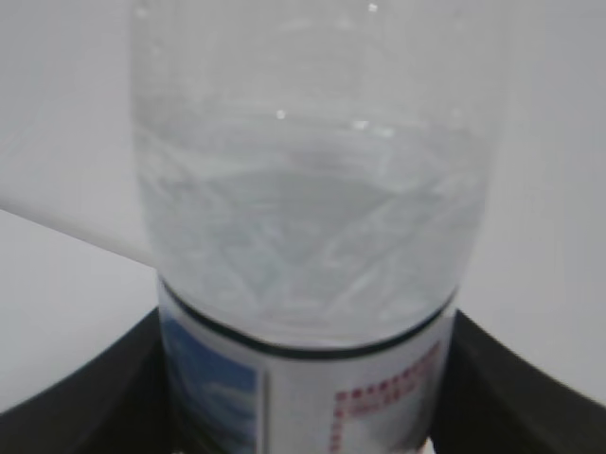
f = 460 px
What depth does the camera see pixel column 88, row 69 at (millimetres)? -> Estimated at 488 millimetres.
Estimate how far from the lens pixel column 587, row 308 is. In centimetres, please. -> The depth is 36.9 centimetres.
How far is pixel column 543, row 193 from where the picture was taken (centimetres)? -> 35.5 centimetres.
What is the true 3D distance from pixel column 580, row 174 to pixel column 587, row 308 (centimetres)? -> Around 11.0 centimetres.
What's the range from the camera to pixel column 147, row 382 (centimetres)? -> Depth: 8.2 centimetres.
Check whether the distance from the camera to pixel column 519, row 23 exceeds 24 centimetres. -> yes
